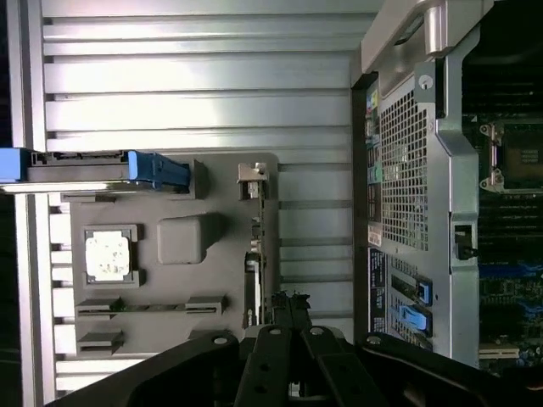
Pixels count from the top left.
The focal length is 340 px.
**Camera-to-point (x=506, y=75) range?
A) 33cm B) 17cm**
A)

**In terms of distance to the camera, which is greater: point (x=419, y=95) or point (x=141, y=243)?
A) point (x=419, y=95) B) point (x=141, y=243)**
B)

**Say whether point (x=173, y=125) is located less than 80cm from the camera that shot this.
A) Yes B) No**
A)

**please estimate depth for point (x=251, y=312)
A) 28cm B) 50cm**
A)

**Give me the depth of point (x=516, y=65).
A) 7cm B) 33cm C) 20cm D) 12cm**
B)

**How far apart, point to point, are point (x=251, y=312) and point (x=508, y=320)?
A) 52cm B) 14cm C) 27cm D) 102cm**
C)

